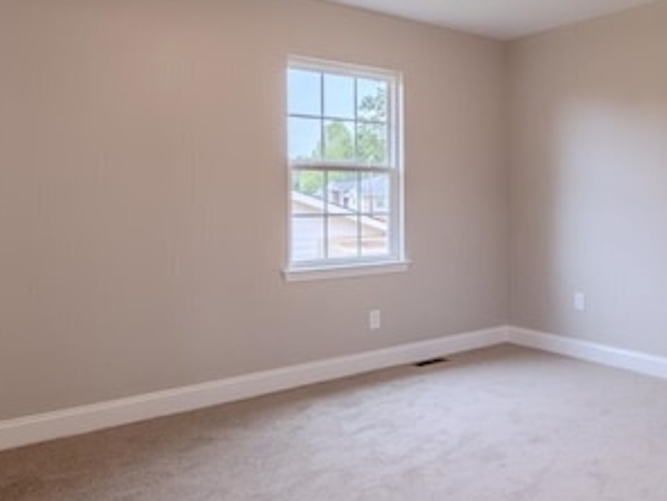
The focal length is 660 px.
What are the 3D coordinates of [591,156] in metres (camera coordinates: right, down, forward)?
(1.83, -0.67, 4.42)

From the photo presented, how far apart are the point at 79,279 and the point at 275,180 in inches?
45.7

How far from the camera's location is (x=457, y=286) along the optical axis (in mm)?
5006

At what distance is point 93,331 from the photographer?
381 centimetres

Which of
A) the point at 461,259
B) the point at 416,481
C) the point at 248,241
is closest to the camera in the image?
the point at 416,481

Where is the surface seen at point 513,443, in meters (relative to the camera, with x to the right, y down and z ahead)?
(0.86, 0.92, 3.12)

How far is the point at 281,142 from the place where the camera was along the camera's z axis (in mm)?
4221

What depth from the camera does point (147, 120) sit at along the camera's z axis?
3835mm

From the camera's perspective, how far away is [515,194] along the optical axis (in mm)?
5133

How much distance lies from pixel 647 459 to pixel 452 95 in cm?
298

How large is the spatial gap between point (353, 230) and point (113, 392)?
1.68m

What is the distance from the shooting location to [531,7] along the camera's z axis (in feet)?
13.6

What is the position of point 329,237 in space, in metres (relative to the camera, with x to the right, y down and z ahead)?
(0.00, -0.10, 4.51)

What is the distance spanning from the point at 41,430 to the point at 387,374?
1.91 meters

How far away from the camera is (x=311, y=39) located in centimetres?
426

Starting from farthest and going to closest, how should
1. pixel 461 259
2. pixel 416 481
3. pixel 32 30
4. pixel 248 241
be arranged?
pixel 461 259, pixel 248 241, pixel 32 30, pixel 416 481

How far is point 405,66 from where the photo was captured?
4.63m

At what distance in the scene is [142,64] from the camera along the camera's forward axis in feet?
12.5

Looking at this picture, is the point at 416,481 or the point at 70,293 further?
the point at 70,293

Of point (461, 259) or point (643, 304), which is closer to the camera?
point (643, 304)

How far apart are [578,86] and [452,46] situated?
100 centimetres

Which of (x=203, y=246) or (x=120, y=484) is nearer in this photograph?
(x=120, y=484)

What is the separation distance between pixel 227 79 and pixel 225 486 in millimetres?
2227
